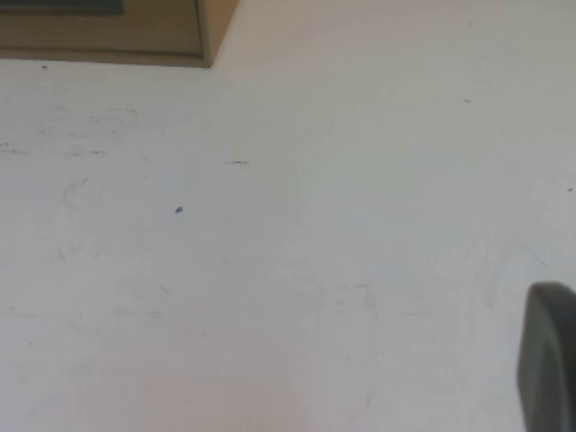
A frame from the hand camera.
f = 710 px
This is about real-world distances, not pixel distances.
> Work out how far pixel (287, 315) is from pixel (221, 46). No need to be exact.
~24 cm
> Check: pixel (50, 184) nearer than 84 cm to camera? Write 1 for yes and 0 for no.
1
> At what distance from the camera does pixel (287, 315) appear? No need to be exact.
30 cm or so.
